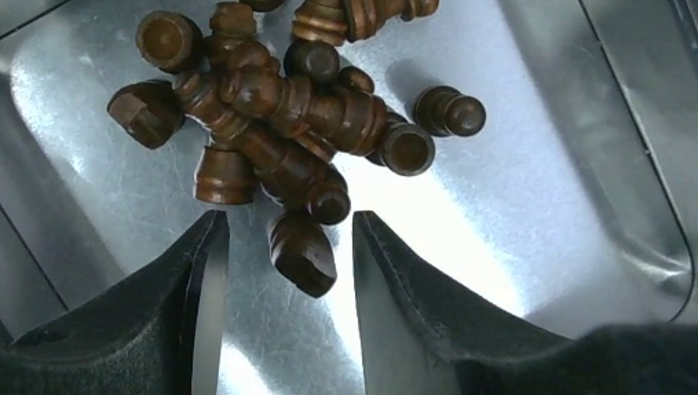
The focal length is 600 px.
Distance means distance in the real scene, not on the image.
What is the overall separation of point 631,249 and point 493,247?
0.047 m

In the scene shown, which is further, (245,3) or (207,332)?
(245,3)

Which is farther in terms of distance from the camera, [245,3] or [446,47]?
[446,47]

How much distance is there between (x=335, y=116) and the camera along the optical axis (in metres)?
0.150

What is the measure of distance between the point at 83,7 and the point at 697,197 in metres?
0.185

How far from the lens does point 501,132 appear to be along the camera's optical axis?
189mm

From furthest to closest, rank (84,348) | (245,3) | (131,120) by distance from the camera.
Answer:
(245,3), (131,120), (84,348)

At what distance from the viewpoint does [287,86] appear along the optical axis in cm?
14.2

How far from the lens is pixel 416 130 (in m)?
0.151

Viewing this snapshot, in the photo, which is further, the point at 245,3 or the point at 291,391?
the point at 291,391

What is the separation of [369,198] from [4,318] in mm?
105

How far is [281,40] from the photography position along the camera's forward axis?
172mm

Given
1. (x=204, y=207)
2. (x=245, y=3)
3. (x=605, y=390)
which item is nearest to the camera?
(x=605, y=390)

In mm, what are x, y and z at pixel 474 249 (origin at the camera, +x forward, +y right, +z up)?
(196, 39, -16)

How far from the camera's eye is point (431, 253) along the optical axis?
7.63 inches

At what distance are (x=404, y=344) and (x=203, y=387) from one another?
4.4 cm

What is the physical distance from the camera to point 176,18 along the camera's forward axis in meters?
0.136

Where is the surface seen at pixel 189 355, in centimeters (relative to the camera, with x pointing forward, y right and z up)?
(9.1, -2.5, -2.4)

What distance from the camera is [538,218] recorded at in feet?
0.648

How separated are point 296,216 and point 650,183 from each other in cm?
11.5

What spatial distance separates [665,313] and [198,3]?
0.591 feet

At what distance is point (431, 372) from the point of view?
0.064 meters

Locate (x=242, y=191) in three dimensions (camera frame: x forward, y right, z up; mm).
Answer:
(160, -29, 2)
